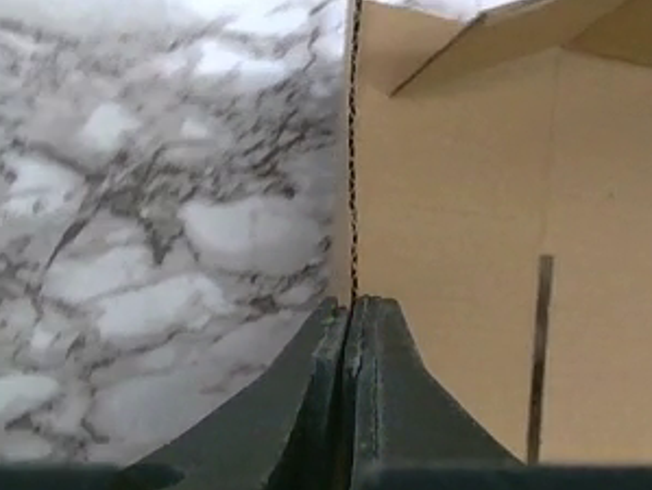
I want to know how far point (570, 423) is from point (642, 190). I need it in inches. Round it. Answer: Around 3 inches.
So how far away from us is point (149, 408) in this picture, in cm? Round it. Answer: Around 22 centimetres.
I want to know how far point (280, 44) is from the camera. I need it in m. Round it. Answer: Around 0.25 metres.
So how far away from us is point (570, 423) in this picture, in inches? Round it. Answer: Around 9 inches.
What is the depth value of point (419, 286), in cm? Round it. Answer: Around 23 centimetres.
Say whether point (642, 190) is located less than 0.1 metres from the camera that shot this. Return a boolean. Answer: False
